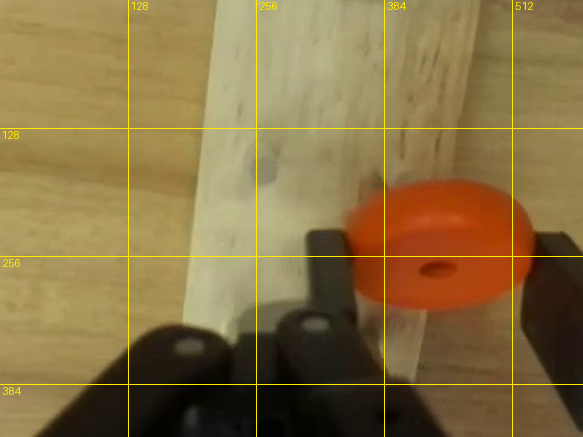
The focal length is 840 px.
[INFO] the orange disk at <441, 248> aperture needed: 3.3 centimetres
